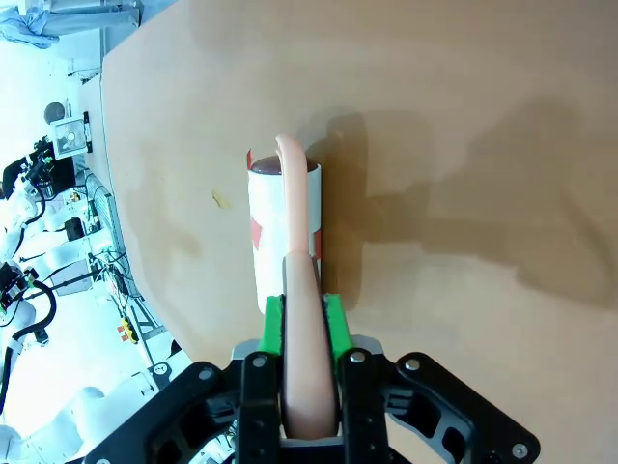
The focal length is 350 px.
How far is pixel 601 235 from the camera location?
103 millimetres

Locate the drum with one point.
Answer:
(279,226)

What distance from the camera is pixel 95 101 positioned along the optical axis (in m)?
1.446

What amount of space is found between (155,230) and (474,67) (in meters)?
0.537

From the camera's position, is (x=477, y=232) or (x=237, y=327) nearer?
(x=477, y=232)

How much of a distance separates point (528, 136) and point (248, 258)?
0.267 metres

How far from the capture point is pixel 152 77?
0.414 metres

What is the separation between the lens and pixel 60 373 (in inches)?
94.27

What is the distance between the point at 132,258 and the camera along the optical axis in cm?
79.4

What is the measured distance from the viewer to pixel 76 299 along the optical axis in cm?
264.8

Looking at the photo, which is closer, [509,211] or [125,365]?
[509,211]

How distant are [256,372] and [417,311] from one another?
0.111m

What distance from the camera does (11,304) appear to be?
59.9cm

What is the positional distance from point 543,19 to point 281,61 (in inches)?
6.80

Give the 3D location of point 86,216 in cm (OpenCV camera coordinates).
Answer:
(-156.3, -16.2, 209.8)

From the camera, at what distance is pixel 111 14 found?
2416 mm

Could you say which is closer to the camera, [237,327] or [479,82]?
[479,82]

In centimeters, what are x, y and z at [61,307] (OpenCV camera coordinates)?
(-223.8, 61.7, 254.8)
